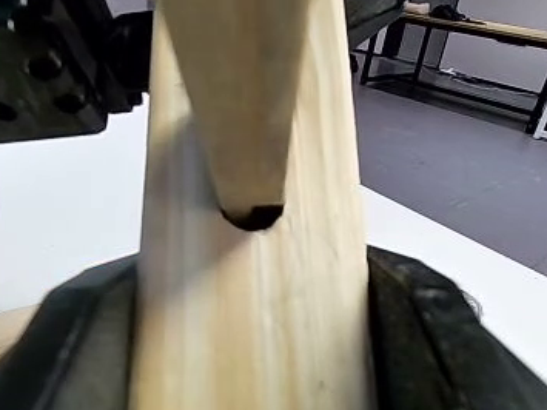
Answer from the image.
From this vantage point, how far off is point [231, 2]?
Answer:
~1.7 inches
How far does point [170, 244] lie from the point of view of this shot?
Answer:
~3.2 inches
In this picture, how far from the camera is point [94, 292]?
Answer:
~2.8 inches
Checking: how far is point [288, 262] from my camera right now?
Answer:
~3.2 inches
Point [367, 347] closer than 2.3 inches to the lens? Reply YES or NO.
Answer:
NO
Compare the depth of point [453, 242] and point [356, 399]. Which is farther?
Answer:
point [453, 242]
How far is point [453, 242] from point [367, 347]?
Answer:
~17.5 inches
